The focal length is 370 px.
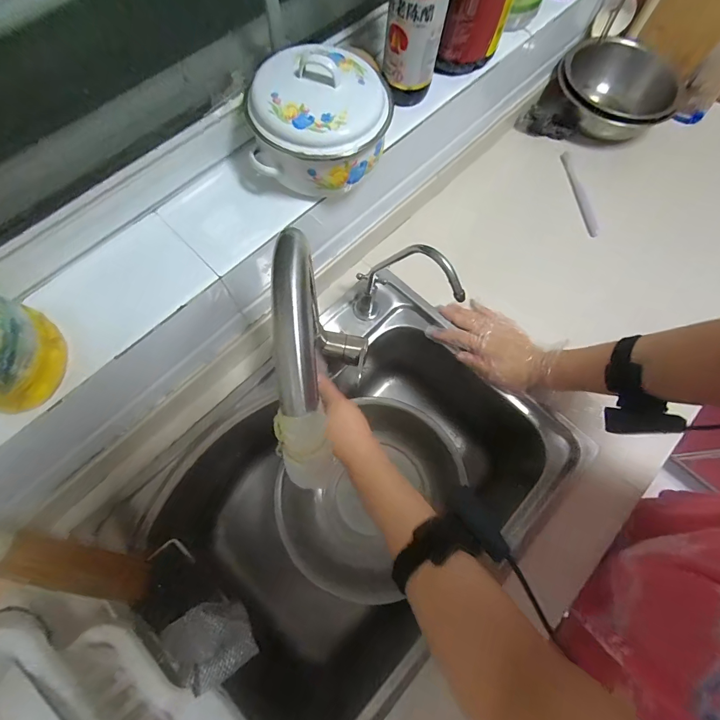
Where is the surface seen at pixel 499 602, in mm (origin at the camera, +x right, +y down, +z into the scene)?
(118, 204, 310)

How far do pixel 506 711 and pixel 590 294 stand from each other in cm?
95.9

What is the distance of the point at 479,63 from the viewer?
522 millimetres

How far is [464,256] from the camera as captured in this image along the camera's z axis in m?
1.01

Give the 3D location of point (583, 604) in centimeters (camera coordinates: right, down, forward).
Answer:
(30.1, 32.9, 49.7)

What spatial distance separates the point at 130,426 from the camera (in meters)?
0.48

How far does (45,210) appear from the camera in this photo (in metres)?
0.42

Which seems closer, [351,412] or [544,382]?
[351,412]

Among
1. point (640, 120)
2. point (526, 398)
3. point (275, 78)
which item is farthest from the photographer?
point (640, 120)

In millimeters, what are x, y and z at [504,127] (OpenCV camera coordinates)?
(280, -451, 716)

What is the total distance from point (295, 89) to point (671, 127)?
0.89 meters

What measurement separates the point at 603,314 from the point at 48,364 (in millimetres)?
1124

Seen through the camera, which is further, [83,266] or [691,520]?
[691,520]

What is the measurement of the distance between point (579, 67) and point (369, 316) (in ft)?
2.28

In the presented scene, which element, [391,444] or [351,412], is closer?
[351,412]

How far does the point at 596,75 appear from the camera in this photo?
2.503ft

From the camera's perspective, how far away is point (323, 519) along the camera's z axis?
0.65m

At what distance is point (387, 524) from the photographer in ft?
1.15

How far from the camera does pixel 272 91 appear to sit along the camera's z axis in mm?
382

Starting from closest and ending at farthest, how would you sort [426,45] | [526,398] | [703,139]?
1. [426,45]
2. [526,398]
3. [703,139]

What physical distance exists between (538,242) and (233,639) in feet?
3.29

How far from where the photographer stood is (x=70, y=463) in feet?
1.44

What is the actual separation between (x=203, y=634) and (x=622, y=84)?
3.927 ft
